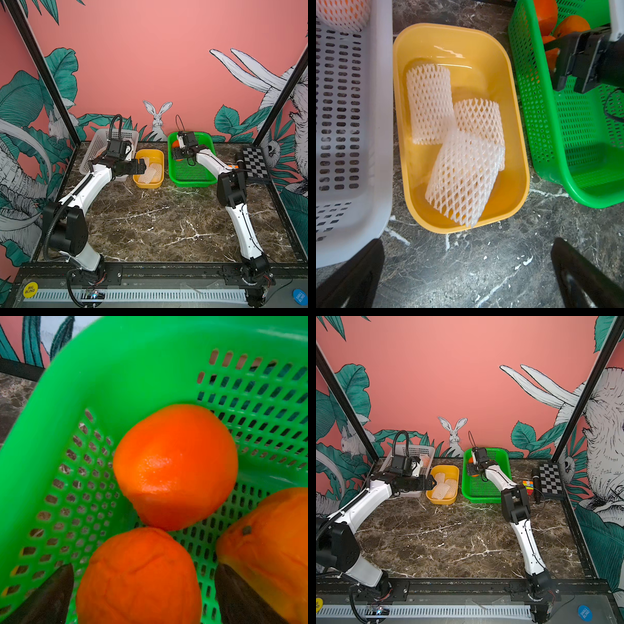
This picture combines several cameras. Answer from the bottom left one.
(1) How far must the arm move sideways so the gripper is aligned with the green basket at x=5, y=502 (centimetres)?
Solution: 5.3 cm left
